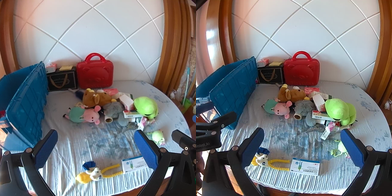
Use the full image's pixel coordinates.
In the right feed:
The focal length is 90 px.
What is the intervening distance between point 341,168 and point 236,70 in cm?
78.9

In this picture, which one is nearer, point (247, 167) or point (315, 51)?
point (247, 167)

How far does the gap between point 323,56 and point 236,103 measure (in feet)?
2.579

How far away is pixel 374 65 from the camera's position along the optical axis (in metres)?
0.655

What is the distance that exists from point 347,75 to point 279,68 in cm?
67.4

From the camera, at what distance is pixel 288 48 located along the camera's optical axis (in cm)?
76.7

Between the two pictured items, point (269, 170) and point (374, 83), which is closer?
point (269, 170)

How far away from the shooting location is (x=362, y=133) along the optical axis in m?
0.403

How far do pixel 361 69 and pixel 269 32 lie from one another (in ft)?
3.211

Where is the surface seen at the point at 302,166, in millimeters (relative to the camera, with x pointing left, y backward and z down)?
(-29, -310, 290)

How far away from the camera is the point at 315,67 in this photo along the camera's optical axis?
685 millimetres

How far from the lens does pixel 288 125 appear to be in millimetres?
513

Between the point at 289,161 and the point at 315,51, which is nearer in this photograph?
the point at 289,161

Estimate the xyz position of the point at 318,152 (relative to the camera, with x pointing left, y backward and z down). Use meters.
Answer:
(-0.113, -0.373, 0.258)

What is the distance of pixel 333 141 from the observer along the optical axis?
407mm

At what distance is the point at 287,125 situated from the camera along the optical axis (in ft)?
1.675

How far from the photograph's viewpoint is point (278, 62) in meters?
0.834
